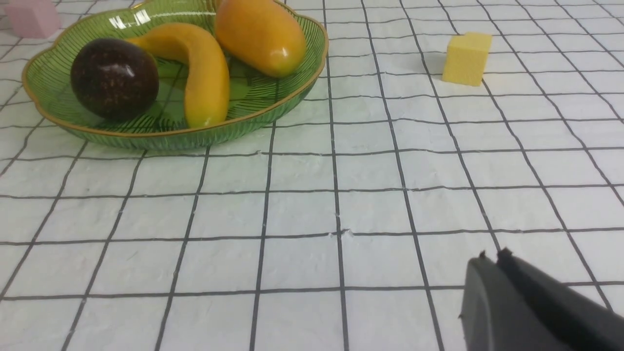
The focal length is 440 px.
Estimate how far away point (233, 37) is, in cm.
40.1
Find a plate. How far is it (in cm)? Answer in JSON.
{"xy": [59, 78], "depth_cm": 38.4}
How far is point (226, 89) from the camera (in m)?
0.36
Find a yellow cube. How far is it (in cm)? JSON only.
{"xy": [467, 57], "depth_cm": 39.0}
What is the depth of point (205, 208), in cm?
29.7
